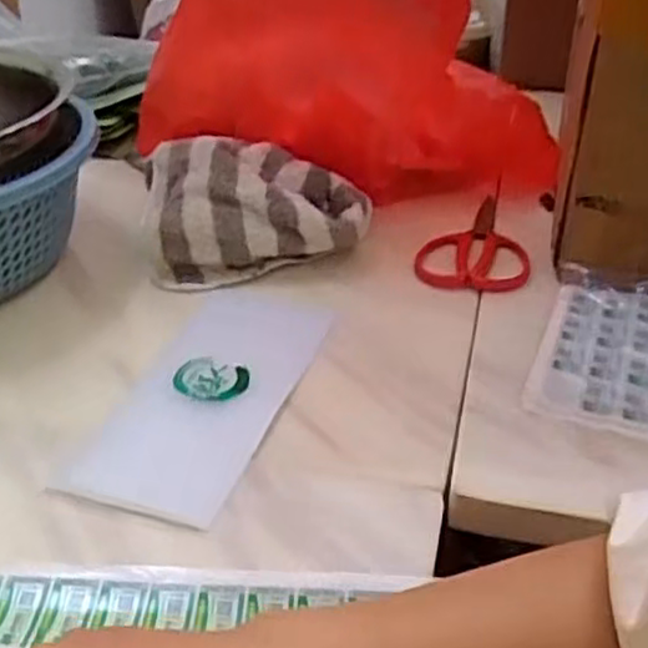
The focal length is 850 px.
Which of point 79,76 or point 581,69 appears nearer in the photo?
point 581,69

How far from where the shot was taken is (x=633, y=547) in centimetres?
35.2

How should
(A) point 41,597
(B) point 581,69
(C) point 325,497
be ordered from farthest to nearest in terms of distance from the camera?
(B) point 581,69 → (C) point 325,497 → (A) point 41,597

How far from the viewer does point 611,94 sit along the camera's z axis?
0.643 metres

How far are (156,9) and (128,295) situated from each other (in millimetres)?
787

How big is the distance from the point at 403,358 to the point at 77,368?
0.245 metres

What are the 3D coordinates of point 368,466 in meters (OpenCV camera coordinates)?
(0.028, 0.092, 0.552)

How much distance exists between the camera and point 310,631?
31.8 cm

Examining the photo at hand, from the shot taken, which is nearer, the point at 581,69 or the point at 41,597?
the point at 41,597

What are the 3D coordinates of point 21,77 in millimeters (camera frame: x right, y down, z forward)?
(-270, -219, 756)

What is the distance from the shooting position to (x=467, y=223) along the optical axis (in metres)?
0.917

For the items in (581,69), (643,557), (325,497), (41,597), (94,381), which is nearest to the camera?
(643,557)

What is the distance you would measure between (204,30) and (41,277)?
29.1 centimetres

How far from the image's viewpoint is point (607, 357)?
63.1cm

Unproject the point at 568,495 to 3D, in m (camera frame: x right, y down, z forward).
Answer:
(0.148, 0.104, 0.519)

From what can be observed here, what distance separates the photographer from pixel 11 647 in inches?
17.02

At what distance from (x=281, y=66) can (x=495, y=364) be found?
1.228ft

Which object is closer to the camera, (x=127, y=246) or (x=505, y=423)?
(x=505, y=423)

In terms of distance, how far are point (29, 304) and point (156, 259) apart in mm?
111

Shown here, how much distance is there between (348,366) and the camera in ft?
2.103

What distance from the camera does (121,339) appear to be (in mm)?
664

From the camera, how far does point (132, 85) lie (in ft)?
3.349

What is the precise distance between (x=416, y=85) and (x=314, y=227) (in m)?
0.178
